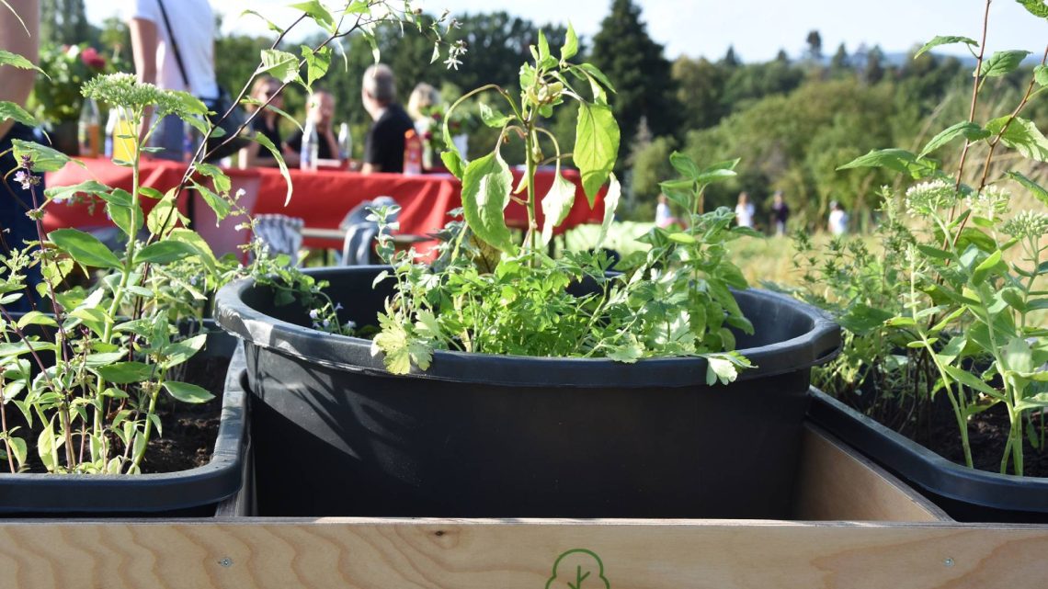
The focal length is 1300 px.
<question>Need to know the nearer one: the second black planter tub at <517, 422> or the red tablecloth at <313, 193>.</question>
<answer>second black planter tub</answer>
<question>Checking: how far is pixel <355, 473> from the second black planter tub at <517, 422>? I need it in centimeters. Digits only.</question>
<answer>19.6</answer>
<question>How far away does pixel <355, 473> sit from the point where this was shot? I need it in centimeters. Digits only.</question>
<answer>139.8</answer>
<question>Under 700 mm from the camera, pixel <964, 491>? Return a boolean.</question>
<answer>false</answer>
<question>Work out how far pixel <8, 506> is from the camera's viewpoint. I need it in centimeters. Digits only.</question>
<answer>126.1</answer>
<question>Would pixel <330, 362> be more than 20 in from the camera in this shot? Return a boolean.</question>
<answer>true</answer>
